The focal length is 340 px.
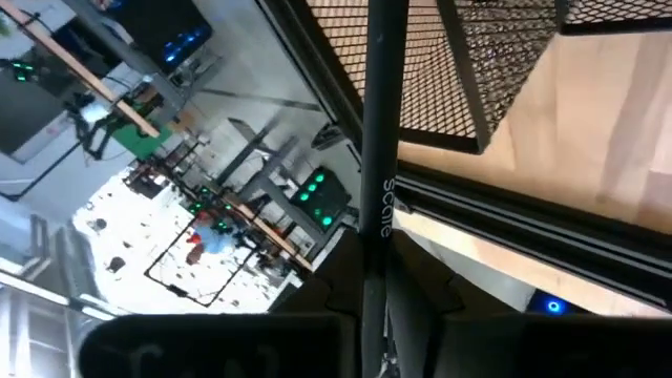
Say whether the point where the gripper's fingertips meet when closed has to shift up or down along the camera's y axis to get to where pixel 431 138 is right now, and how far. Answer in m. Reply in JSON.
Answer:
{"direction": "up", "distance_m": 0.042}

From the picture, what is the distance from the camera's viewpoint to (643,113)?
0.172 m

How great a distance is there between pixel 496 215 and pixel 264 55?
87.68 inches

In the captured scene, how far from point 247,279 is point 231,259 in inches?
10.45

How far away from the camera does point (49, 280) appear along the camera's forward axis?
3.302 m

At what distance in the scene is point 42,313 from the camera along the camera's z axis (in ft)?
10.160

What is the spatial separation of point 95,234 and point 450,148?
14.041 ft

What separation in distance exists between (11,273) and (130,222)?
100.0cm

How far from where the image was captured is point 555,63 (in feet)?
0.586

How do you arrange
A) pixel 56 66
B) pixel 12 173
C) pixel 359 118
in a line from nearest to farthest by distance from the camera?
pixel 359 118, pixel 56 66, pixel 12 173

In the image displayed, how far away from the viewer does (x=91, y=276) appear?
3458 mm

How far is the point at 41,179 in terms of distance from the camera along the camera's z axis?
3.144 m

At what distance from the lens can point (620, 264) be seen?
25.8 centimetres

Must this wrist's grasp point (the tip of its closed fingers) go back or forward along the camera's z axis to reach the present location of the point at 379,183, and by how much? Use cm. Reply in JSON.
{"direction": "back", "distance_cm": 2.3}

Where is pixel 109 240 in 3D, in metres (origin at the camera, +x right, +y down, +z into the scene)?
(-2.396, 0.503, 3.522)

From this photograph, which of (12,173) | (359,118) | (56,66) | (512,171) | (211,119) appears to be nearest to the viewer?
(512,171)

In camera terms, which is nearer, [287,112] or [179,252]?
[287,112]

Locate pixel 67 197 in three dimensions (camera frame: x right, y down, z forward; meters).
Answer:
(-2.757, 0.052, 3.418)

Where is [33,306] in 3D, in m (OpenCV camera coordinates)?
(-2.794, 1.034, 3.075)

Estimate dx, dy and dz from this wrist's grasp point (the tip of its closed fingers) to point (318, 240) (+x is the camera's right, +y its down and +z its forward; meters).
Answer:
(-0.202, 0.436, 3.113)

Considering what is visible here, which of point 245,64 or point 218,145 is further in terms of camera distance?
point 218,145

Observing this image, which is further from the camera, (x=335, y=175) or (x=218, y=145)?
(x=218, y=145)

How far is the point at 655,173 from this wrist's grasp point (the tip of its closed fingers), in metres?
0.195

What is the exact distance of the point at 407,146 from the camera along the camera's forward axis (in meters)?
0.349

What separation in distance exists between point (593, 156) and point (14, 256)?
4522 millimetres

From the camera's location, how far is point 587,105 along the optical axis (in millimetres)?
187

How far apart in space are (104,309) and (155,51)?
2.641 metres
